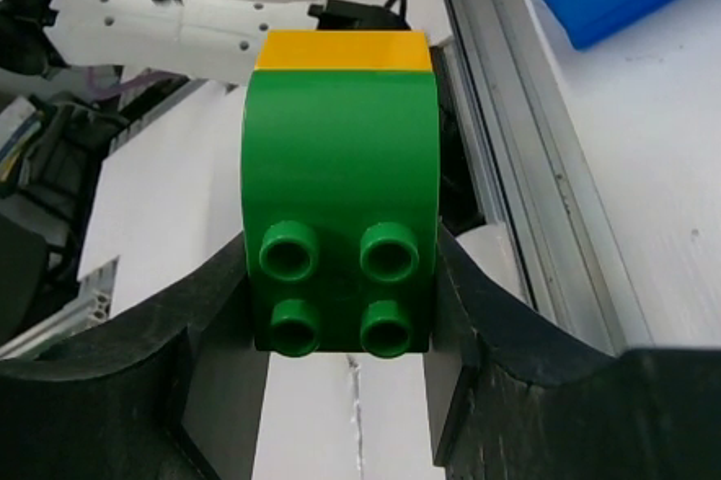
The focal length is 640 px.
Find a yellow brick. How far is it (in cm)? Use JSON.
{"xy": [287, 49], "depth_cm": 11.5}
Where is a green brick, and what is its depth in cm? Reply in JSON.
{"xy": [338, 144], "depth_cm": 10.1}
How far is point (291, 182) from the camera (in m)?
0.101
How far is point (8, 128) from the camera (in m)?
2.391
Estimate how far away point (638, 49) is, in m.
0.465
